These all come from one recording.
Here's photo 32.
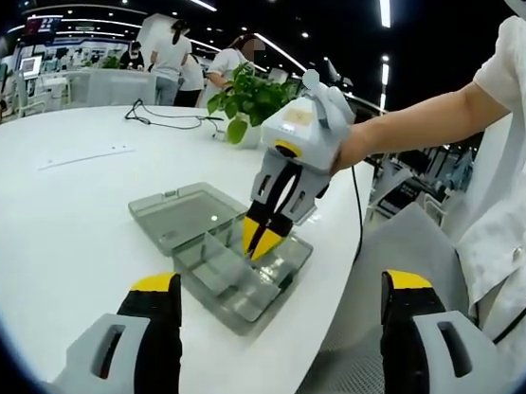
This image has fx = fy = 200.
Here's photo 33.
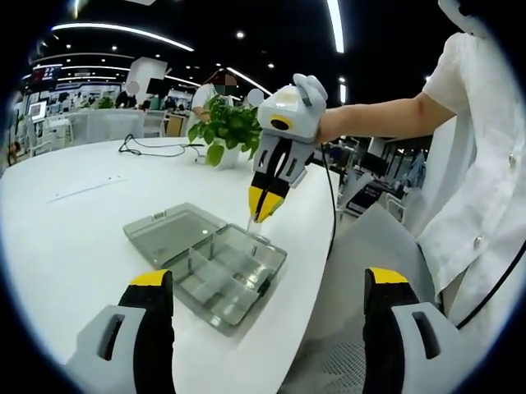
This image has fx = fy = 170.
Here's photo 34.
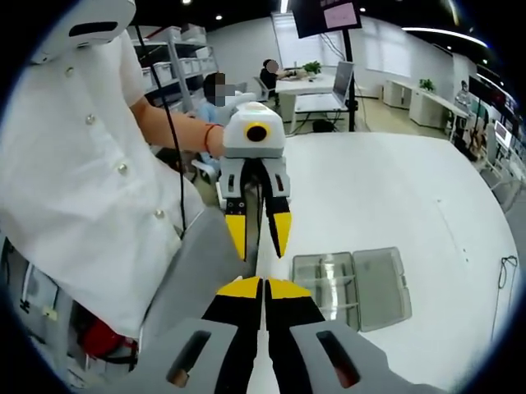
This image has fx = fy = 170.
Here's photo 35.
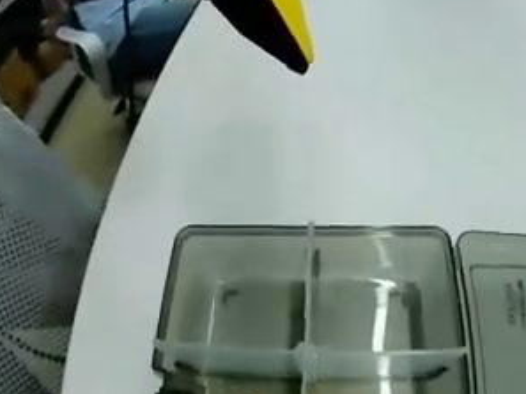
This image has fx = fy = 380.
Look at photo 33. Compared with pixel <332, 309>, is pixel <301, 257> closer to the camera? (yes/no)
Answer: no
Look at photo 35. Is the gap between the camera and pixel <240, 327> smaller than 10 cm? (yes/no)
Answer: no
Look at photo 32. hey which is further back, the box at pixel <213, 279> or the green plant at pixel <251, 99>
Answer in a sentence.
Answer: Comparing how far the box at pixel <213, 279> and the green plant at pixel <251, 99> are from the camera, the farther is the green plant.
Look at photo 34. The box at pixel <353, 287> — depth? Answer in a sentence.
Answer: The box at pixel <353, 287> is at a depth of 25.7 cm.
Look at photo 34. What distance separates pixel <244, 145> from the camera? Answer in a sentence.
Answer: Pixel <244, 145> sits 19.8 cm from the camera.
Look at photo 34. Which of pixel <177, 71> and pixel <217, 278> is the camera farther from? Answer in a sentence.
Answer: Ranking pixel <177, 71> and pixel <217, 278> by depth, the farther comes out as pixel <177, 71>.
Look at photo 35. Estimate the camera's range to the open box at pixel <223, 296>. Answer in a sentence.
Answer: The camera's distance to the open box at pixel <223, 296> comes out to 18.4 cm.
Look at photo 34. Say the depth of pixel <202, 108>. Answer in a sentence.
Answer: From the lens, pixel <202, 108> is about 111.4 cm away.
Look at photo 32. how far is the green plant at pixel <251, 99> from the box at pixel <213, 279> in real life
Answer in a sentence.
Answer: The box at pixel <213, 279> and the green plant at pixel <251, 99> sit about 59.6 cm from each other.
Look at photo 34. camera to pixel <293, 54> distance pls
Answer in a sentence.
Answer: Pixel <293, 54> appears at a camera distance of 323.9 cm.
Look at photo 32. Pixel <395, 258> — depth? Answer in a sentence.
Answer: Relative to the camera, pixel <395, 258> sits at a depth of 27.2 cm.
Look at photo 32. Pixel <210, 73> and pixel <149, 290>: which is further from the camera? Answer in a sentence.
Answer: Between pixel <210, 73> and pixel <149, 290>, the greater distance from the camera belongs to pixel <210, 73>.
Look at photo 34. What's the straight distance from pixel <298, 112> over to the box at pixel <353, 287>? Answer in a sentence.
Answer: The distance of pixel <298, 112> from the box at pixel <353, 287> is about 75.0 cm.
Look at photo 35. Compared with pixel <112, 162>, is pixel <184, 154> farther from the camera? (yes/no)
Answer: no
